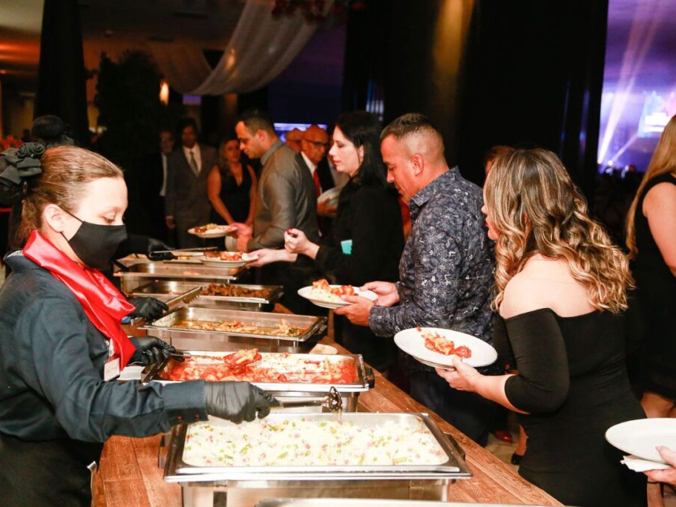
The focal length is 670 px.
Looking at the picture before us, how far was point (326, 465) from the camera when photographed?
1166 millimetres

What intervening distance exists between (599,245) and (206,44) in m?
9.37

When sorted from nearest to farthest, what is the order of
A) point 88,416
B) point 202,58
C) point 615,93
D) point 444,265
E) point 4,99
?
point 88,416
point 444,265
point 615,93
point 202,58
point 4,99

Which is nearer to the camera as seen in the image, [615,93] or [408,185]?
[408,185]

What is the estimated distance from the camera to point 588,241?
160 centimetres

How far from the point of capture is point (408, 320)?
2.12 meters

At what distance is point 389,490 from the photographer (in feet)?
3.82

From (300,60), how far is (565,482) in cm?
925

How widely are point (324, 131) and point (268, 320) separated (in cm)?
250

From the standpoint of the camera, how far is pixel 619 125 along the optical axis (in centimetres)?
557

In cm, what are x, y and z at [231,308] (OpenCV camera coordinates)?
(-46, 24, 289)

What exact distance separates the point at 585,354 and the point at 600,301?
0.41ft

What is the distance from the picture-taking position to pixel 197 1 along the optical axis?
711 centimetres

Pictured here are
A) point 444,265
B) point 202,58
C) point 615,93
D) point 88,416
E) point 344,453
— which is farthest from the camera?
point 202,58

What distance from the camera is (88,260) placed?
1.29m

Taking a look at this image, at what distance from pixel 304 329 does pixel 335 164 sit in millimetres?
840

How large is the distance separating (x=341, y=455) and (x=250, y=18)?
208 inches

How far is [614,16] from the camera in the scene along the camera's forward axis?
17.1 ft

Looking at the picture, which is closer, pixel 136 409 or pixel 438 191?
pixel 136 409

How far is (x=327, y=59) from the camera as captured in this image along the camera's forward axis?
991cm

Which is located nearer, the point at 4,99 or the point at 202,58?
the point at 202,58

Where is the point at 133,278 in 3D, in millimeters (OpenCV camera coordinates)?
(-1072, 132, 3464)

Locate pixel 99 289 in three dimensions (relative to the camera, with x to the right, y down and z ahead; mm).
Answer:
(-469, 72, 1302)
